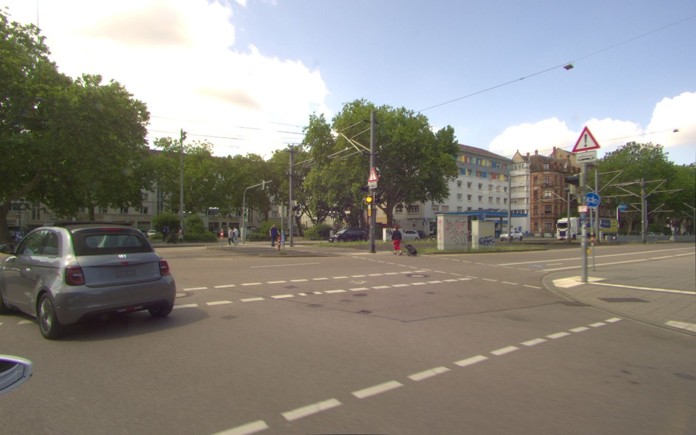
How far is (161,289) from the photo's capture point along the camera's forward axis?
534cm

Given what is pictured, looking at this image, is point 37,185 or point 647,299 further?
point 37,185

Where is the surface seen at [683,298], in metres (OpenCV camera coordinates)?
(7.83, 1.68, 8.32)

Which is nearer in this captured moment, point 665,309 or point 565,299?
point 665,309

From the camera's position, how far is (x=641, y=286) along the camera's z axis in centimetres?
999

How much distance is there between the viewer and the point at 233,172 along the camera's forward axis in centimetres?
7565

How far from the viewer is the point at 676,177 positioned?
77.6 metres

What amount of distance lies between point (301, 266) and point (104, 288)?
892 cm

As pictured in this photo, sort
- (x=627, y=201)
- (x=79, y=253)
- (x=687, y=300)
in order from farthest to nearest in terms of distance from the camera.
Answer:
(x=627, y=201) → (x=687, y=300) → (x=79, y=253)

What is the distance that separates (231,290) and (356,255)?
10159mm

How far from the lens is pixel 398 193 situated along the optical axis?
57.9 meters

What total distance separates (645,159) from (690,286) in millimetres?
86956

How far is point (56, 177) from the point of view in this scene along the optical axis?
40.6m

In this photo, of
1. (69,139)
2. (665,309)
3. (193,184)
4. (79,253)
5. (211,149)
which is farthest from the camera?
(211,149)

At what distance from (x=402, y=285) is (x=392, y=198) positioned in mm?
46226

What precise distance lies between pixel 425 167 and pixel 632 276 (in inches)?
1476

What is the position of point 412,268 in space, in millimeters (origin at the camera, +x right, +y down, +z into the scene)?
(2470, 1645, 13793)

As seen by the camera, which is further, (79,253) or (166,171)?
(166,171)

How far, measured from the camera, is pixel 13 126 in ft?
112

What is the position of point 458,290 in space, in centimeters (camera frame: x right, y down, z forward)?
(281, 164, 912)

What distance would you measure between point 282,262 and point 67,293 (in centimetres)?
1022

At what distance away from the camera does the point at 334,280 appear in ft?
34.0

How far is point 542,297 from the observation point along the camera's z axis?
8.65 m
